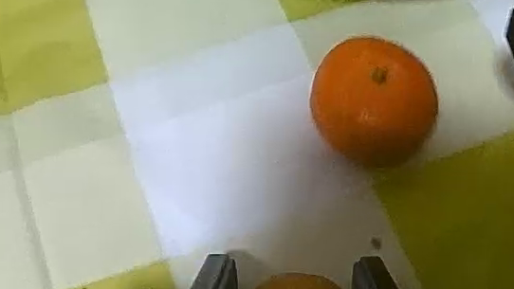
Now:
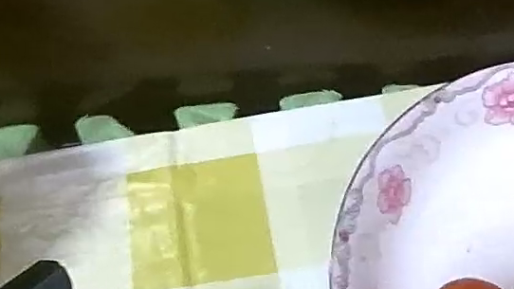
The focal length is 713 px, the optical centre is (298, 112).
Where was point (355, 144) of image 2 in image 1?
out of view
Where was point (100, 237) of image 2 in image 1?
out of view
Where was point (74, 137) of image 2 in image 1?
out of view
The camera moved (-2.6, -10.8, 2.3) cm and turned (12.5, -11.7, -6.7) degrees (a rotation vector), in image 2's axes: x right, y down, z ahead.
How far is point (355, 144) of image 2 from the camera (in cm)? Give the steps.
In image 1: out of view, so can't triangulate
Depth ≈ 29.3 cm
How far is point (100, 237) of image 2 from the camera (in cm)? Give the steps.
In image 1: out of view, so can't triangulate
Depth ≈ 27.2 cm
